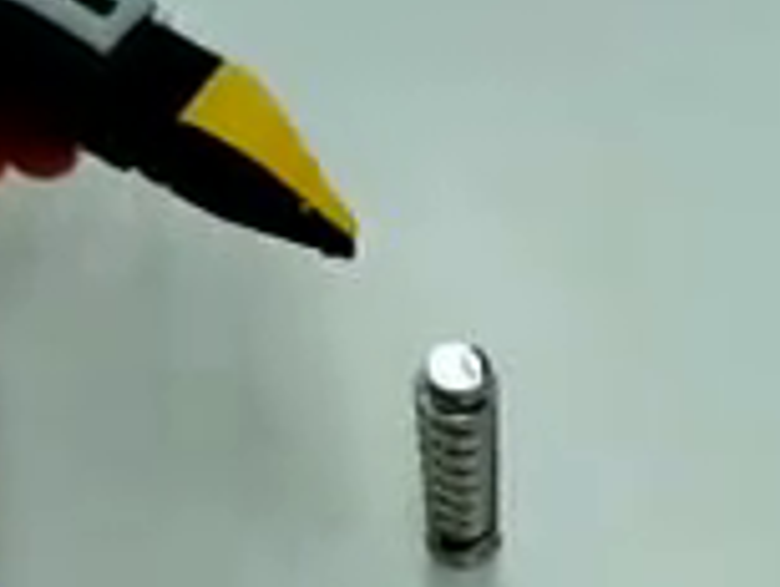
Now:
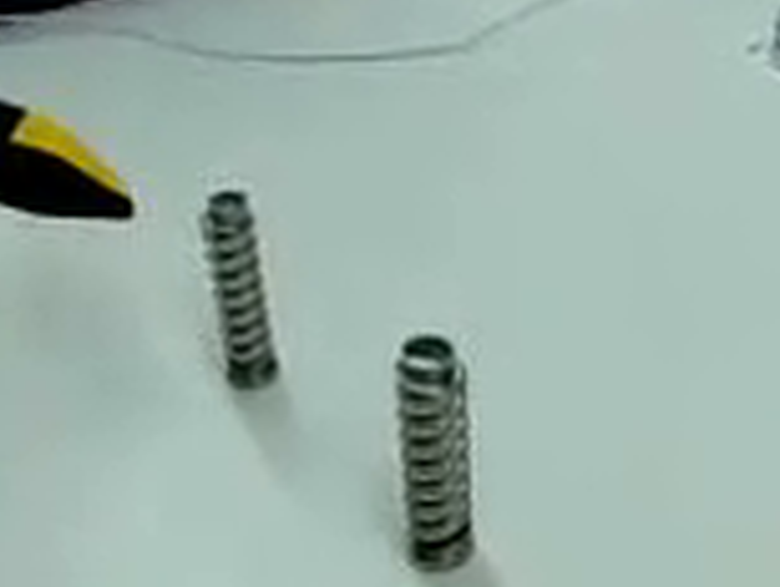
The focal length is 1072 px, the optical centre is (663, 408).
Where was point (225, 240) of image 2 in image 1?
[458, 436]
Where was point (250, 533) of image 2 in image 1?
out of view
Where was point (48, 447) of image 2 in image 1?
out of view
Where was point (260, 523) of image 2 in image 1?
out of view
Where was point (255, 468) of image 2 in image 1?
out of view
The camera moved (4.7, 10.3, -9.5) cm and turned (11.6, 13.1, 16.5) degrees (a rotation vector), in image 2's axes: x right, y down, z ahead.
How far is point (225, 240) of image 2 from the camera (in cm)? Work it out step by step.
Match in image 1: (458, 436)
Lens distortion: too large to triangulate
Depth ≈ 26.6 cm
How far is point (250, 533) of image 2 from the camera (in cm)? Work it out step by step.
Match in image 1: out of view, so can't triangulate
Depth ≈ 24.9 cm
